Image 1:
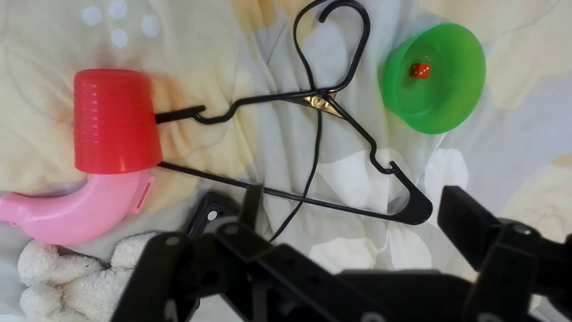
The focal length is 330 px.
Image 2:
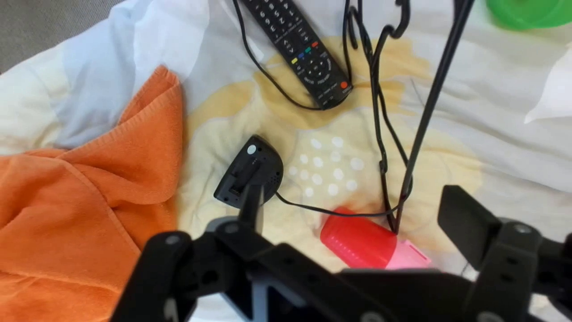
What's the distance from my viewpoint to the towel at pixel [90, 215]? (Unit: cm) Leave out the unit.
41.0
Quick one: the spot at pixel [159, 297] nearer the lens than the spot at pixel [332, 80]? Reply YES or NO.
YES
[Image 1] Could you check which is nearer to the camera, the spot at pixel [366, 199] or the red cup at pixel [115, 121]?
red cup at pixel [115, 121]
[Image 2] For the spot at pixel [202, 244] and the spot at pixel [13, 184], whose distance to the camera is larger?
spot at pixel [13, 184]
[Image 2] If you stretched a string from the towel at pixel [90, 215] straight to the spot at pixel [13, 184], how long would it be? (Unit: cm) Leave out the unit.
8.5
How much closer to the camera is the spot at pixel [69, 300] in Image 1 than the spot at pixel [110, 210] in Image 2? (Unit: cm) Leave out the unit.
6.4
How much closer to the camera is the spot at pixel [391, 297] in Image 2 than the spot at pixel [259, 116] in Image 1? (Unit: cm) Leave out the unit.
27.9
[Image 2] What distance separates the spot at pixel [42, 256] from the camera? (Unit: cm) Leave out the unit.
36.5
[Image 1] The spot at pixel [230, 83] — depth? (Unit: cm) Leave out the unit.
34.4
